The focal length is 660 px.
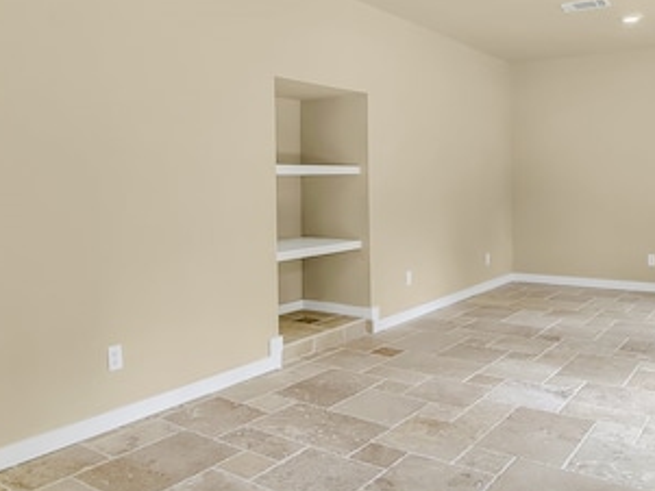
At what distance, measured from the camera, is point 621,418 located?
334 cm

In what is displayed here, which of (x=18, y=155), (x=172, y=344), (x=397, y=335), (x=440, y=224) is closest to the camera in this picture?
(x=18, y=155)

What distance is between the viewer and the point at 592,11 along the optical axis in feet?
16.7

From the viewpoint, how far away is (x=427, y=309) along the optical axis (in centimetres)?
587

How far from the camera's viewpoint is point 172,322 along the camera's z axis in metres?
3.59

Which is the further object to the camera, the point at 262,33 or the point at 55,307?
the point at 262,33

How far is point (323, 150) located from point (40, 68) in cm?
265

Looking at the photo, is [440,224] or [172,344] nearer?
[172,344]

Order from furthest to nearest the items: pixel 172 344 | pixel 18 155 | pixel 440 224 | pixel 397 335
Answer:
pixel 440 224 > pixel 397 335 > pixel 172 344 > pixel 18 155

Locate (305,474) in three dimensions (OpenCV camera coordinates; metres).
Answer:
(-0.08, 0.94, 2.83)

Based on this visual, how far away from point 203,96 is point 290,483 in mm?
2060

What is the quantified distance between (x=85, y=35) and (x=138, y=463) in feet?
6.38

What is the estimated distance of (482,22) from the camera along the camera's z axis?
547 centimetres

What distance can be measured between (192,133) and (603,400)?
2.67 metres

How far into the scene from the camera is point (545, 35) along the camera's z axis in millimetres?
5956

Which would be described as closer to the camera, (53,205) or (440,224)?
(53,205)

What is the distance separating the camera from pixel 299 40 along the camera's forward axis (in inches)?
167

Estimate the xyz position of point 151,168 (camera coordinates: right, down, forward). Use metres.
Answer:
(-0.90, -0.41, 3.40)

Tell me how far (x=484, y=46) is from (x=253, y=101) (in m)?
3.44

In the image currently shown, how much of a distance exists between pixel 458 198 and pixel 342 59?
2.22 meters

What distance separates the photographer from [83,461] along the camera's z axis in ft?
9.82

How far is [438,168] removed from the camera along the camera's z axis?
5.94 m

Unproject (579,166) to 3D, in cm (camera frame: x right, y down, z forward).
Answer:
(278, -89, 708)
